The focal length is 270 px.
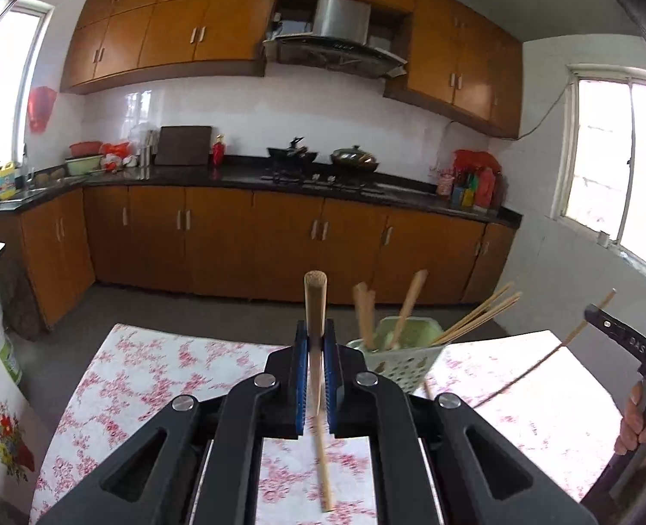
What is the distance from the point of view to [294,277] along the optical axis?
1.572m

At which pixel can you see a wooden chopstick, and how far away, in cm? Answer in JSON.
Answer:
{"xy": [314, 308], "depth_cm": 10.4}

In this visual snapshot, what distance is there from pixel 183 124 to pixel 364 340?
6.484 feet

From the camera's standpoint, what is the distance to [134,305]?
4.384ft

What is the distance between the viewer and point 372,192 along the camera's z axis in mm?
1557

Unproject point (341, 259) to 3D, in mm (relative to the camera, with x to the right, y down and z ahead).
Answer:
(106, -15, 1565)

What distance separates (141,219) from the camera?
1255 millimetres

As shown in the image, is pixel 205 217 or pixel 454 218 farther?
pixel 454 218

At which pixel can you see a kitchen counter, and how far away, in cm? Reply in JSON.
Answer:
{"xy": [273, 180], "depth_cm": 141.0}

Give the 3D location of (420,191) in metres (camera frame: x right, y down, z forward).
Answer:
(0.807, -0.583, 2.034)

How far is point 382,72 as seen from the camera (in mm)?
1427

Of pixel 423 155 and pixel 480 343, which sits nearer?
pixel 480 343

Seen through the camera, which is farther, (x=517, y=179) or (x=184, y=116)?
(x=517, y=179)

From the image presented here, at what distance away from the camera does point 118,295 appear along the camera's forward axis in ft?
4.463

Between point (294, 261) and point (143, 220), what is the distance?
3.078ft

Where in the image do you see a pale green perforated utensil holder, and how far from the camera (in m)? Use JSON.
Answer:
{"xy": [397, 358], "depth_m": 0.317}

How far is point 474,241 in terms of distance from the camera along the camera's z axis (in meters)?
1.652

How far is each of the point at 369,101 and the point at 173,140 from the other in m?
1.457

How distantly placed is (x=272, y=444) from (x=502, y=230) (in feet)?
6.622

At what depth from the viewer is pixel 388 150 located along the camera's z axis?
187.5cm
